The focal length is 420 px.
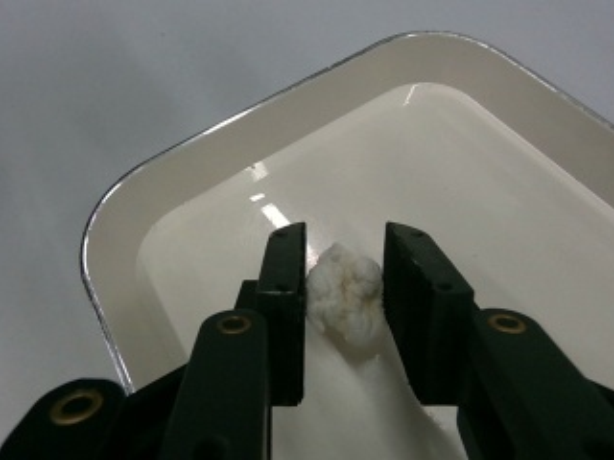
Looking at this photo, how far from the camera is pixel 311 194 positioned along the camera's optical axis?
0.138 metres

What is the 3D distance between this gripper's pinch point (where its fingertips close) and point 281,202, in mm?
35

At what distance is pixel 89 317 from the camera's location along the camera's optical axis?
12.4cm

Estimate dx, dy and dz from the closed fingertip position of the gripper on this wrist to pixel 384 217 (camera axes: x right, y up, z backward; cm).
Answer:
(1.5, 1.0, -1.9)

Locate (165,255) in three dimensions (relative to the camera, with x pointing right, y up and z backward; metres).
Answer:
(-0.044, -0.008, -0.130)

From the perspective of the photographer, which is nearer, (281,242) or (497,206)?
(281,242)

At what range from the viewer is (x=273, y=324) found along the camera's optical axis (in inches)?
2.95

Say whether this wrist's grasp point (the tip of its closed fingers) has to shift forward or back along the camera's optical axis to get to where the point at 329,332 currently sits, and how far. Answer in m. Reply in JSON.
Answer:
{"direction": "back", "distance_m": 0.018}

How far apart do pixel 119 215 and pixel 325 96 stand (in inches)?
3.12

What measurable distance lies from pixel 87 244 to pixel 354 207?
0.079 meters

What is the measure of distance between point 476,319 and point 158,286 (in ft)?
0.301

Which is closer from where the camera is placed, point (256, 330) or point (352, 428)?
point (256, 330)

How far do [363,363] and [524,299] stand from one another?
49 mm

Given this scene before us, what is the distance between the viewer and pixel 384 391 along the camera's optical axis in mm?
105

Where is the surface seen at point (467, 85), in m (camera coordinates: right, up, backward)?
(0.059, 0.053, -0.153)

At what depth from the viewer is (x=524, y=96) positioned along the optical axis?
13.8cm

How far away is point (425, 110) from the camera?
6.06 inches

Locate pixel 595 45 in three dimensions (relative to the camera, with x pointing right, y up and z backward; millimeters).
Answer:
(118, 76, -168)

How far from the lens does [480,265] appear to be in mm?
120

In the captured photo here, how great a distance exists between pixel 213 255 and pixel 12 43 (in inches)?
6.47

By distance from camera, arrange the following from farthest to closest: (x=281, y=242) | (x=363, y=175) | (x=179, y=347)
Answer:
(x=363, y=175), (x=179, y=347), (x=281, y=242)

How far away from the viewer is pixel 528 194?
0.131 m

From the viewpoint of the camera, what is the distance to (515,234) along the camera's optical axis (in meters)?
0.125

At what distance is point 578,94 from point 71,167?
0.628 ft

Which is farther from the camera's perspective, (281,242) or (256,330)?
(281,242)

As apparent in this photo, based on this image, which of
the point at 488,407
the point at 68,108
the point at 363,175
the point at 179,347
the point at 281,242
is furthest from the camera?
the point at 68,108

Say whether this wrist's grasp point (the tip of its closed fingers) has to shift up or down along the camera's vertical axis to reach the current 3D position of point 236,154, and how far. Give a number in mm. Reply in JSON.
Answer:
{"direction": "up", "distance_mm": 32}
